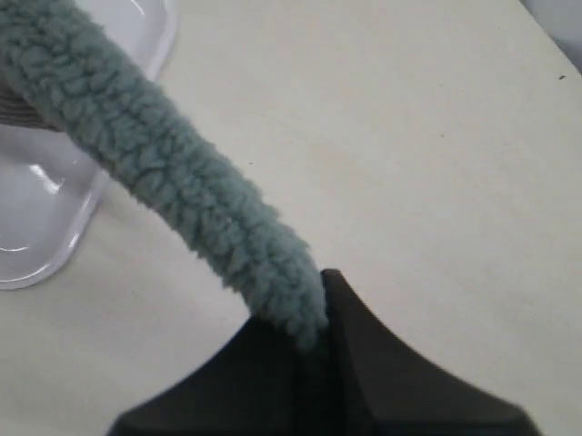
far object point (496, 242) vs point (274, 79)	Point (496, 242).
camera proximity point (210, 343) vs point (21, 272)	Point (21, 272).
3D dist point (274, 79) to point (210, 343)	0.186 m.
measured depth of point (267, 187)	0.314 m.
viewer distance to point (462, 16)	0.405 m.
